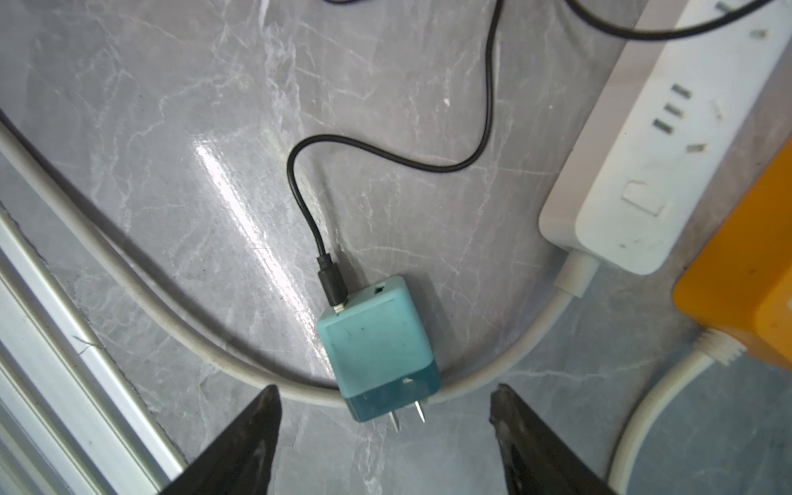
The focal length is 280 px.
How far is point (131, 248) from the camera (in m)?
0.134
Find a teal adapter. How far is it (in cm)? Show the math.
Location: (375, 341)
Opposite edges: (332, 367), (424, 331)
Apparent size = √((424 − 332)² + (367 − 331)²) = 99 px
Real size ≈ 4.1 cm
Distance = focal length × real size ÷ apparent size = 280 × 4.1 ÷ 99 = 11.6 cm
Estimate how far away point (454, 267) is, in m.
0.134
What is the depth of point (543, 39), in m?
0.122
